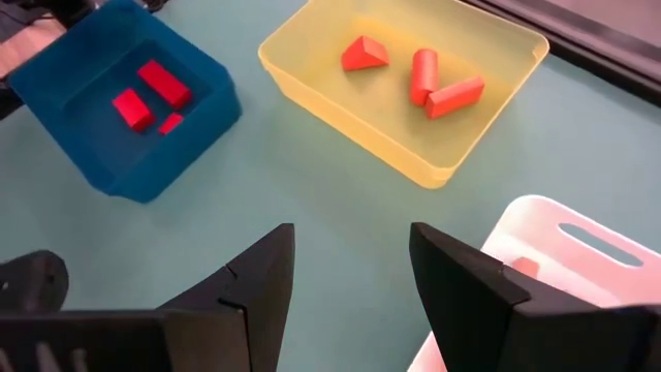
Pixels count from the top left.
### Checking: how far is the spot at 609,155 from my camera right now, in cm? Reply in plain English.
About 33.9 centimeters.

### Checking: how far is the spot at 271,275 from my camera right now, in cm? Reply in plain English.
About 7.6 centimeters.

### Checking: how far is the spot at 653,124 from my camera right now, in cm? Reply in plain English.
About 34.4 centimeters.

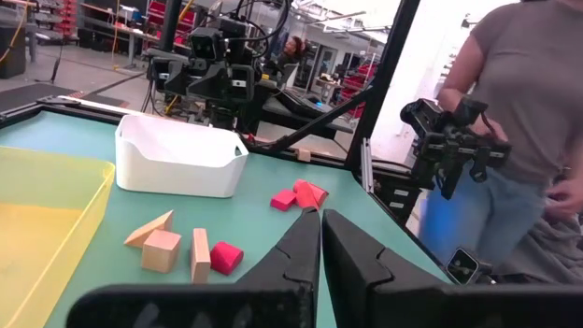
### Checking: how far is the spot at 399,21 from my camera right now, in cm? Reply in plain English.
About 70.1 centimeters.

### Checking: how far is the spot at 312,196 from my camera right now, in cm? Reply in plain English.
About 68.0 centimeters.

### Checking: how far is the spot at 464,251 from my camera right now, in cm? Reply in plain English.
About 55.2 centimeters.

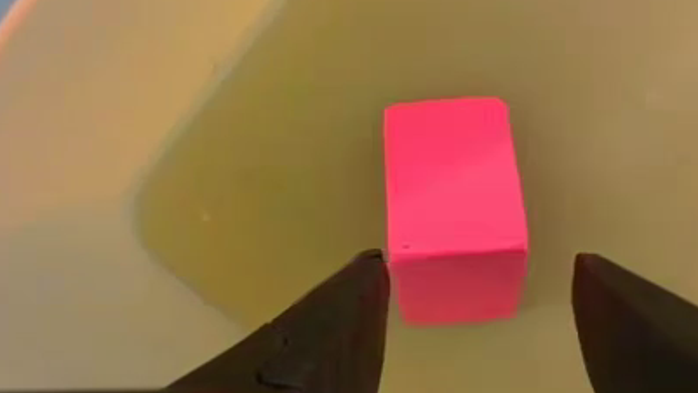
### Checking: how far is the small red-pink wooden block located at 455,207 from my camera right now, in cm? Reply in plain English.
About 11.4 centimeters.

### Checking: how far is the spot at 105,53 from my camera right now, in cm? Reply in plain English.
About 14.4 centimeters.

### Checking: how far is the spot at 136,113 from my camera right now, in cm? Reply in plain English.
About 14.5 centimeters.

